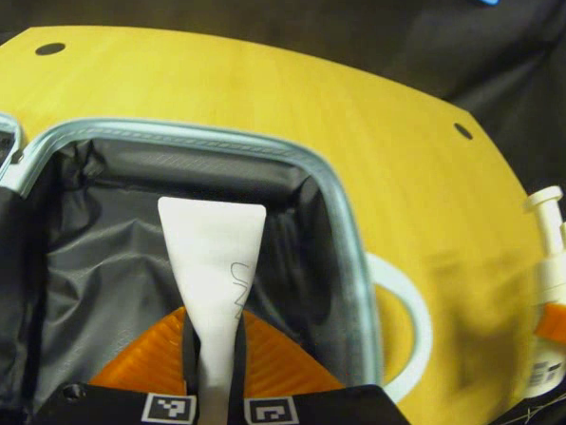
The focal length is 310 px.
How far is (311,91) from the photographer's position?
1.512ft

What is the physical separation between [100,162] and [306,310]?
201 mm

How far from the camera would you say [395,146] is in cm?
43.8

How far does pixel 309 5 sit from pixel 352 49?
15.5cm

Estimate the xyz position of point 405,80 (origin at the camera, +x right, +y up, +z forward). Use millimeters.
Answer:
(325, 359, 653)

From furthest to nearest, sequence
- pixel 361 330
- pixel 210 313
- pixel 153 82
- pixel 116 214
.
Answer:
pixel 153 82 → pixel 116 214 → pixel 361 330 → pixel 210 313

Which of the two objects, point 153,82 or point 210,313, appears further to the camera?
point 153,82

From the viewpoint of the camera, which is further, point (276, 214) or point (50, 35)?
point (50, 35)

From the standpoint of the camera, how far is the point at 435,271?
1.037 ft

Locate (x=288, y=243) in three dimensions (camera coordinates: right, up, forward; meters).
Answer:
(0.005, -0.029, 0.247)

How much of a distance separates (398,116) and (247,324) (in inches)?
20.31

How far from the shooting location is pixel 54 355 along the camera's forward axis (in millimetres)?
139

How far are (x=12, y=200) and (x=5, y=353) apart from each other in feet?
0.389

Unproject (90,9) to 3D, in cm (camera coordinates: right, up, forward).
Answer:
(-34.7, 44.6, 36.8)

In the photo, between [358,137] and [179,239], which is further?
[358,137]

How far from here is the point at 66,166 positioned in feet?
0.613

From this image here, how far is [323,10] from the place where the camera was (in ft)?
1.530

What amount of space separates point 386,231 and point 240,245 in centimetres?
22.5

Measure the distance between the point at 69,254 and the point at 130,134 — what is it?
4.40 inches

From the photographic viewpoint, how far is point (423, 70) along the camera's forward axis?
63.4 centimetres

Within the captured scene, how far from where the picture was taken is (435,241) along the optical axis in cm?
34.4

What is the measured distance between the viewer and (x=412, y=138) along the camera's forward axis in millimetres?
478

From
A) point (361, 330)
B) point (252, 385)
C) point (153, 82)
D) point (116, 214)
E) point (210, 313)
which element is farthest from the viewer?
point (153, 82)
